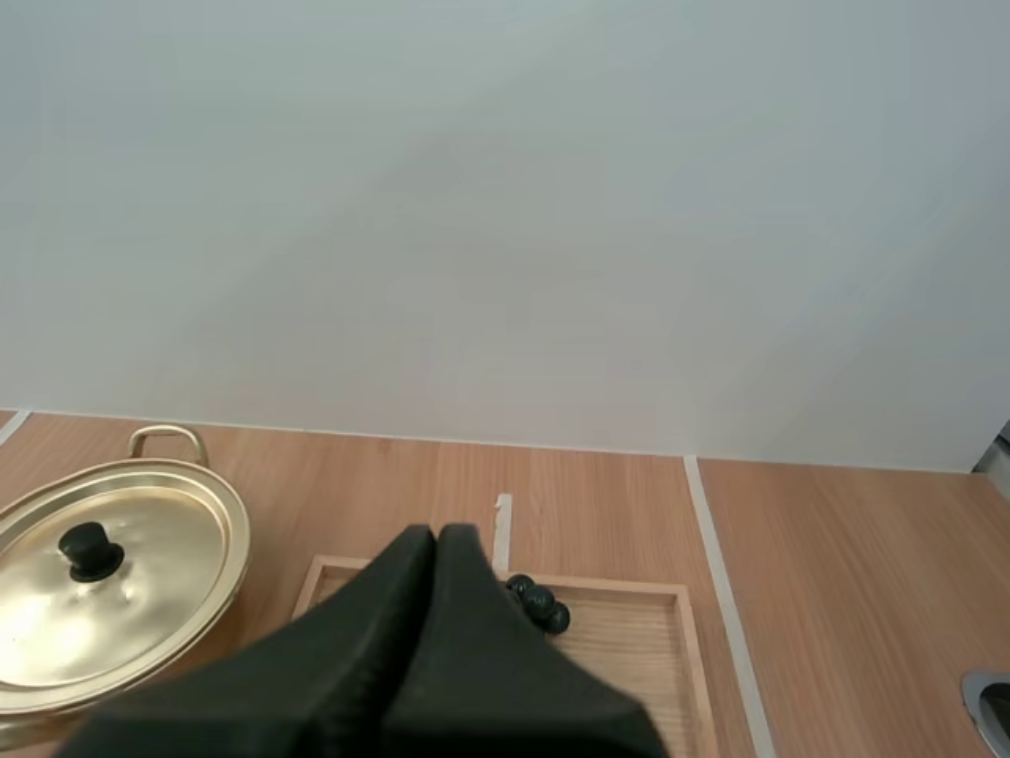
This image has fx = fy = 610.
**Question:** To place the lid at the wooden tray near (633,635), which direction across the image would it travel, left or right?
**Answer:** Right.

**Question:** From the wooden tray near (633,635), in which camera directions and by how much does the black knob near (92,556) lie? Left/right, up/down, forward/back please.
**Answer:** Left 0.318m, up 0.070m, back 0.065m.

